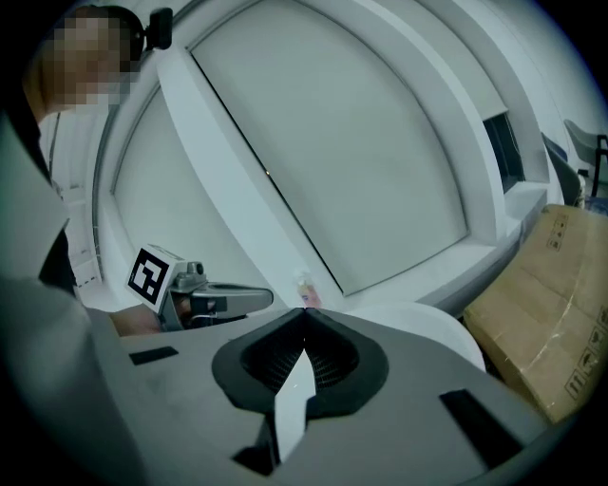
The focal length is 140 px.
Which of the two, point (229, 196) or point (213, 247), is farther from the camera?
point (213, 247)

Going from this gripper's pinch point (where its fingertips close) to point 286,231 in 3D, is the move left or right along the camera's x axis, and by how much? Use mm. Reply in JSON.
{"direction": "left", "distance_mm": 62}

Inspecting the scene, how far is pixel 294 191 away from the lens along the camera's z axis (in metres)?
0.645

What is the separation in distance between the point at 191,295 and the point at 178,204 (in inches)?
38.68

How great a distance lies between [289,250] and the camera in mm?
551

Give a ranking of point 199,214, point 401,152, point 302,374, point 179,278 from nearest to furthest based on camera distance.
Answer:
point 179,278 → point 302,374 → point 401,152 → point 199,214

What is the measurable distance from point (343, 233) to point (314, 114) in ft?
1.859

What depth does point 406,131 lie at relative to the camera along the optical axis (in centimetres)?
45.6

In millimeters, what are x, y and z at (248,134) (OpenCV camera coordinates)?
(-275, -526, 585)

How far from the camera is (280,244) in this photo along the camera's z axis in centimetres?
54.9

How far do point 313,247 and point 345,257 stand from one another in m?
0.170

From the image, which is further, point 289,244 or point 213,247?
point 213,247

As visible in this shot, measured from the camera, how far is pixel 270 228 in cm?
53.4

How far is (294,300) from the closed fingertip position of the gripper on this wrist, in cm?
57.3

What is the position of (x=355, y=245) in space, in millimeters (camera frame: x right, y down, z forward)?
(251, 22, 676)

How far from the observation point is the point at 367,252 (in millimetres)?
677

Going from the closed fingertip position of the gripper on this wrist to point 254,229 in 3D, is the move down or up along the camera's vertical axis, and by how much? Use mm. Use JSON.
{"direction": "up", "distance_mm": 99}

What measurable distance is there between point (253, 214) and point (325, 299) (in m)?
0.463

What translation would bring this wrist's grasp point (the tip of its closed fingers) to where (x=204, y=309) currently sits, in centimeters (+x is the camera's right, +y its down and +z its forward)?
(-11.9, 3.4, 4.3)

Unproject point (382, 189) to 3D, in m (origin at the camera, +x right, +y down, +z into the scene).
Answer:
(0.344, -0.228, 0.567)

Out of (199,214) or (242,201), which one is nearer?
(242,201)

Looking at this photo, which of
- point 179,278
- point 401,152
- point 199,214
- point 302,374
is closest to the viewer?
point 179,278

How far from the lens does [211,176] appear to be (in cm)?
50.2

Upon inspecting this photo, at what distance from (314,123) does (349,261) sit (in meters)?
0.673

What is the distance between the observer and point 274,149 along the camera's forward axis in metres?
0.593

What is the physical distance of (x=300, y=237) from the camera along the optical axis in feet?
2.116

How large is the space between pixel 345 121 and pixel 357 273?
2.404 ft
